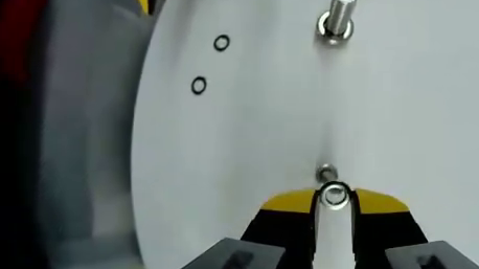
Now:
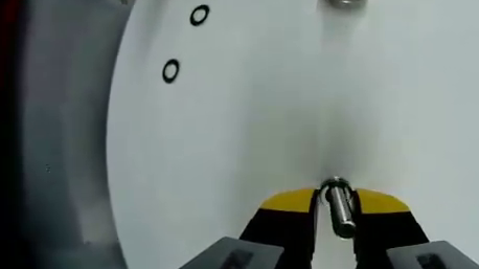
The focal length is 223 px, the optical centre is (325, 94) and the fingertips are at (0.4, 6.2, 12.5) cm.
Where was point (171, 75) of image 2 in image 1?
[199, 89]
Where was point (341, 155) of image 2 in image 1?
[332, 159]
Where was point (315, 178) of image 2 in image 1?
[313, 179]
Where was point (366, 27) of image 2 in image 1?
[351, 59]
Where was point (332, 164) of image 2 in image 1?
[326, 166]
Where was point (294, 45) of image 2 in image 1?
[296, 73]
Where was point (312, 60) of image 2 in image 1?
[309, 84]
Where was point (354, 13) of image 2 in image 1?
[339, 49]
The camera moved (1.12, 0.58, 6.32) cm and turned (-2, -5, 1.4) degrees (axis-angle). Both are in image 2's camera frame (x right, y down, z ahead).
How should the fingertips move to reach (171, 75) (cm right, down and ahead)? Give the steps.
Match in image 1: (199, 89)
Lens distortion: too large to triangulate
Depth by eye ≈ 14.3 cm
Right of the camera ≈ -12.0 cm
Down from the camera ≈ -1.5 cm
Offset = (right, down, depth) - fingertips = (-12.0, -1.5, 14.3) - (0.4, 6.2, 12.5) = (-12.4, -7.7, 1.8) cm
Between the fingers? no
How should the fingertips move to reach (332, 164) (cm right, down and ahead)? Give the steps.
Match in image 1: (326, 166)
Lens distortion: too large to triangulate
Depth by eye ≈ 13.5 cm
Right of the camera ≈ 0.4 cm
Down from the camera ≈ 4.4 cm
Offset = (right, down, depth) - fingertips = (0.4, 4.4, 13.5) - (0.4, 6.2, 12.5) = (0.0, -1.8, 1.0) cm
Between the fingers? maybe
